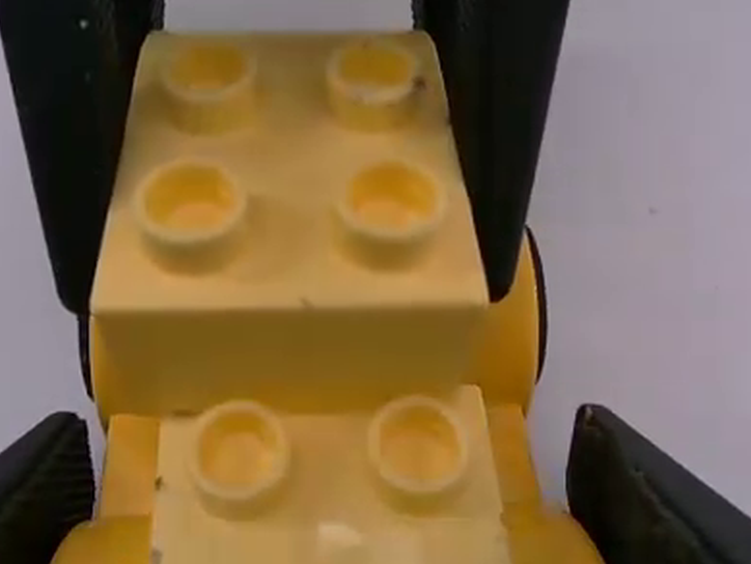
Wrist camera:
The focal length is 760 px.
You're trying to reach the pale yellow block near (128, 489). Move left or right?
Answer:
left
